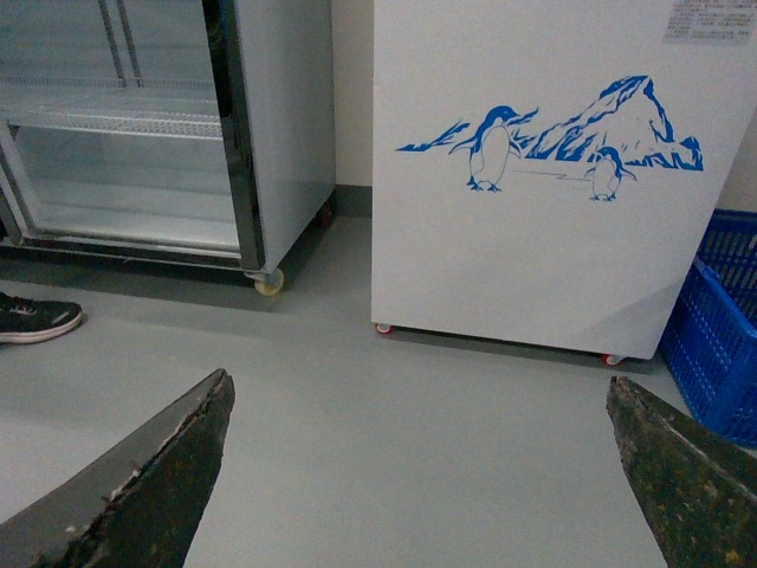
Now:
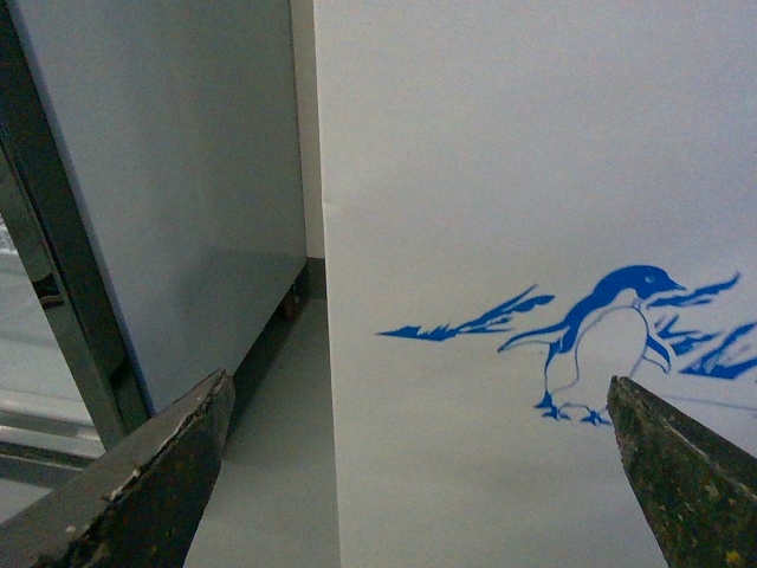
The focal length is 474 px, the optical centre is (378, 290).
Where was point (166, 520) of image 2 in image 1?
on the gripper
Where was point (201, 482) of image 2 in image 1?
on the gripper
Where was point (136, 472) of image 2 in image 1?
on the gripper
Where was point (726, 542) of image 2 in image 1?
on the gripper
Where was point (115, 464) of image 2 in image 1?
on the gripper
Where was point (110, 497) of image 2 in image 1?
on the gripper
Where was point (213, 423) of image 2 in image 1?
on the gripper
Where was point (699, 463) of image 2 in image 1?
on the gripper
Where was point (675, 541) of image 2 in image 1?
on the gripper
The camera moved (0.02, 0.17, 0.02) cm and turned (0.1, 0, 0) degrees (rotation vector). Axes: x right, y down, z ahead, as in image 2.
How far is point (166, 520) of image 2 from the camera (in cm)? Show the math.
Match in image 1: it moves with the camera, so can't triangulate
Depth by eye ~ 7.5 cm
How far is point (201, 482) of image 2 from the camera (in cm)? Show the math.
Match in image 1: it moves with the camera, so can't triangulate
Depth by eye ~ 8.5 cm
